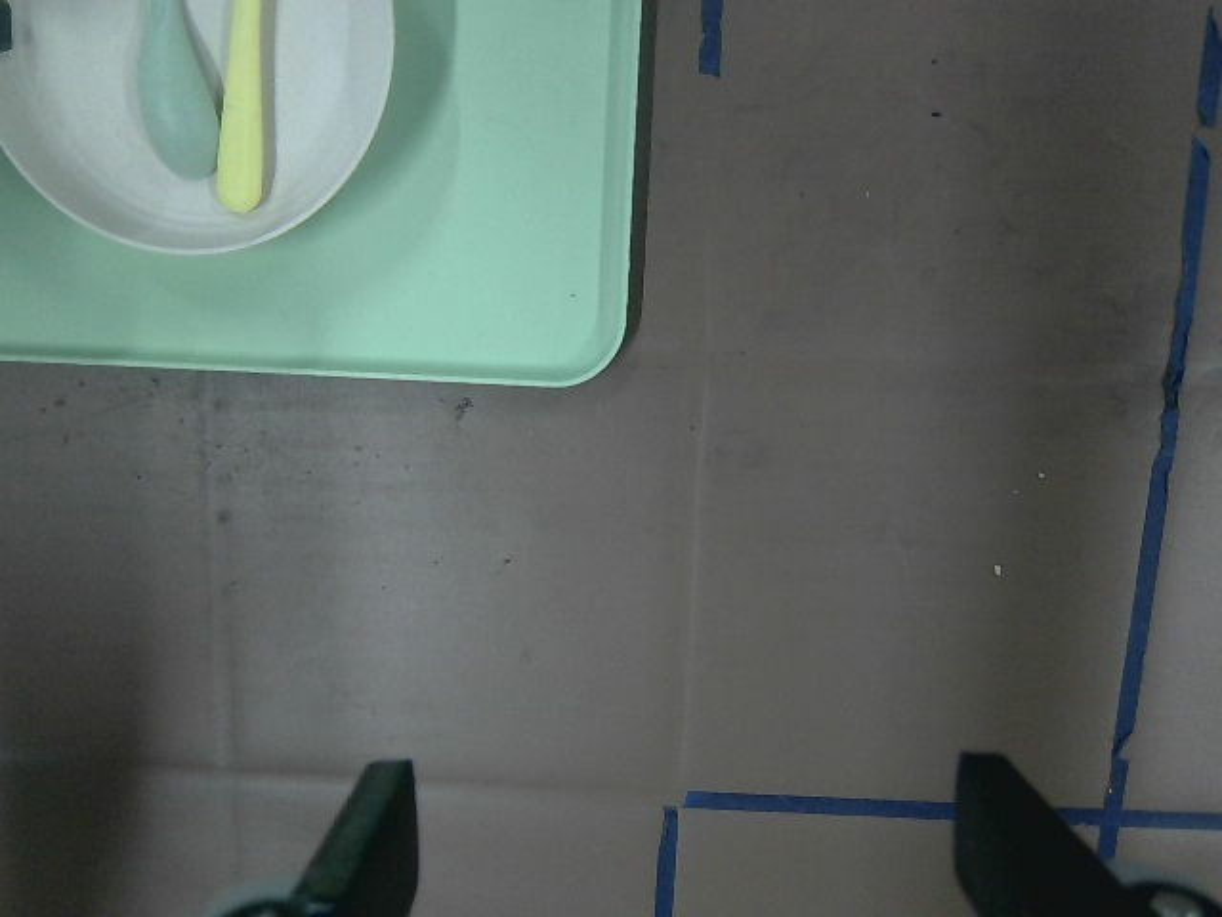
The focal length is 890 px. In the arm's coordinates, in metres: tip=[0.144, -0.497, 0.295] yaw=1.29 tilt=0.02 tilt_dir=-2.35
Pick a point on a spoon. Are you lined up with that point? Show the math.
Spoon: at (176, 96)
Where the gripper would land: (655, 521)
Error right in the image ≈ -0.222 m
Error up in the image ≈ 0.211 m
Image right, in the arm's axes = (cos(yaw), sin(yaw)) = (cos(1.29), sin(1.29)) = (0.277, 0.961)
Image up, in the arm's axes = (-sin(yaw), cos(yaw)) = (-0.961, 0.277)
Move = error right * image right + error up * image up = -0.222 * (0.277, 0.961) + 0.211 * (-0.961, 0.277) = (-0.264, -0.155) m
Target = tip + move = (0.144, -0.497) + (-0.264, -0.155) = (-0.120, -0.652) m
Length of the move = sqrt((-0.264)^2 + (-0.155)^2) = 0.306 m
Lined up (within 0.02 m)? 0.306 >= 0.02, so no
